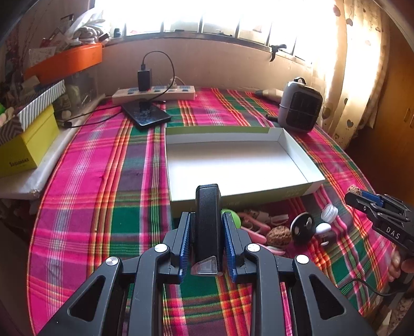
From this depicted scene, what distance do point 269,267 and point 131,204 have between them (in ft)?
0.592

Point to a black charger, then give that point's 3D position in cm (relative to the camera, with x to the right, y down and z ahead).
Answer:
(144, 80), at (-18.1, -26.0, 40.1)

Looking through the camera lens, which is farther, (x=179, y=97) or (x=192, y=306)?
(x=179, y=97)

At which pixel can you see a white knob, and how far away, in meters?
(323, 229), 0.165 meters

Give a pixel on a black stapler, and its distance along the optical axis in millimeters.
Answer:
[208,223], 103 millimeters

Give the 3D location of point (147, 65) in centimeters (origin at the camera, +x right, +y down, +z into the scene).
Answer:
(-21.7, -38.1, 48.2)

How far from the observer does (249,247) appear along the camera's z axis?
7.4 centimetres

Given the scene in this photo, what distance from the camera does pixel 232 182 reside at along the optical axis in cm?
23.3

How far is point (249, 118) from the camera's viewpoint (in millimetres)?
403

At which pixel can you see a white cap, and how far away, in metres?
(329, 212), 0.185 metres

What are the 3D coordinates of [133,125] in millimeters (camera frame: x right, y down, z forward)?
(-160, -95, 320)

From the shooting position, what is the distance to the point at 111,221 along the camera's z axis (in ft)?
0.546

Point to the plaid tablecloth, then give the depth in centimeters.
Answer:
(101,181), 20.6 centimeters

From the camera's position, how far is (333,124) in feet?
2.395

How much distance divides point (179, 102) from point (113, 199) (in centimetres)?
33.6

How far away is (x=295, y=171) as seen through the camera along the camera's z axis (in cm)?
27.0

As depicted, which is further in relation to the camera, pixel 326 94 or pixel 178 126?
pixel 326 94

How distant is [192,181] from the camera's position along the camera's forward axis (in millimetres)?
225

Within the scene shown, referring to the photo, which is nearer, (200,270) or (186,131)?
(200,270)

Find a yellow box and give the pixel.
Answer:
(25, 152)

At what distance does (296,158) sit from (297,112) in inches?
6.04

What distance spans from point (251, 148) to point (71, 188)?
12.77 inches

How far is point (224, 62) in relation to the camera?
1.751 feet
